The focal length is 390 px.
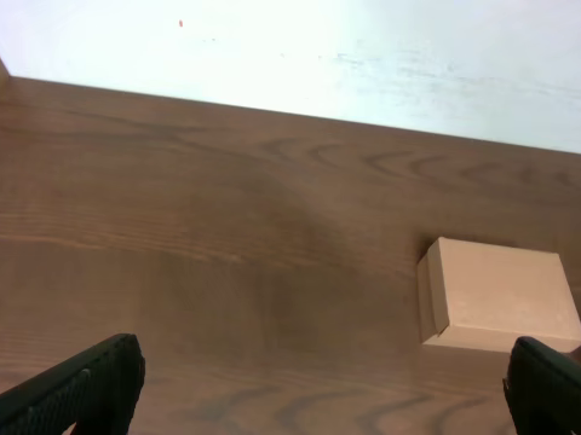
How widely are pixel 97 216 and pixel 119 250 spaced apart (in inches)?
3.06

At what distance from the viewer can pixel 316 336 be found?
0.585 metres

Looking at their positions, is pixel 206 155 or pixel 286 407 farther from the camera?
pixel 206 155

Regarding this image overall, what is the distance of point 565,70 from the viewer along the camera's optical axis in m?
0.675

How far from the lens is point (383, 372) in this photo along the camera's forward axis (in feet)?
1.842

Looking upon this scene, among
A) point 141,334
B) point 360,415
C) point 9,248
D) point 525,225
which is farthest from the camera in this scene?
point 525,225

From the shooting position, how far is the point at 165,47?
0.738m

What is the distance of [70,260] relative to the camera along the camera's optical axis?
24.68 inches

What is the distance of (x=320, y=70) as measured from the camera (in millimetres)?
740

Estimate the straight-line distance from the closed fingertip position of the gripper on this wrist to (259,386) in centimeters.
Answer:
49.3

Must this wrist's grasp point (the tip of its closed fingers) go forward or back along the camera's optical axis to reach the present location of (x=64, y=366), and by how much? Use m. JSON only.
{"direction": "back", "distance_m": 0.017}

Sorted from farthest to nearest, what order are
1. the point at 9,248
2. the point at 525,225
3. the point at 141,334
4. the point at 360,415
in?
1. the point at 525,225
2. the point at 9,248
3. the point at 141,334
4. the point at 360,415

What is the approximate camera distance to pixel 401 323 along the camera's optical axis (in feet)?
1.979

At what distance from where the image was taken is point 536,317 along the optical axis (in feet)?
1.670

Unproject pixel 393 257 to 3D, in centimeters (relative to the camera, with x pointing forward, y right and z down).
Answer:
(66.5, 17.9, 7.0)

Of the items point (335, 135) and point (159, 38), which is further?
point (335, 135)

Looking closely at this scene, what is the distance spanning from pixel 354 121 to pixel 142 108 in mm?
433

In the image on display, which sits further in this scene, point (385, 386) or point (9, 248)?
point (9, 248)

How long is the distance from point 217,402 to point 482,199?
0.593m

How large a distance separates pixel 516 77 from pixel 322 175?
1.332 feet

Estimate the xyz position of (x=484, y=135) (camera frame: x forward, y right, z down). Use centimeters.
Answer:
(82.6, 42.5, -17.9)

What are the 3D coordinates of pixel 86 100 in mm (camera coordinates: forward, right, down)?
(810, -404, -232)

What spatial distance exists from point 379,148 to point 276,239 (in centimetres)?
30.4

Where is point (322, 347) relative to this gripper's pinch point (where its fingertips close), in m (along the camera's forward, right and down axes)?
(0.482, 0.041, 0.158)

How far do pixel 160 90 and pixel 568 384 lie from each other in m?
0.867

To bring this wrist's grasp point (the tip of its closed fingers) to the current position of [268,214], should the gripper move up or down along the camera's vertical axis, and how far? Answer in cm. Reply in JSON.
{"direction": "up", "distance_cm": 3.9}

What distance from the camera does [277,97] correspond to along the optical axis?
0.805m
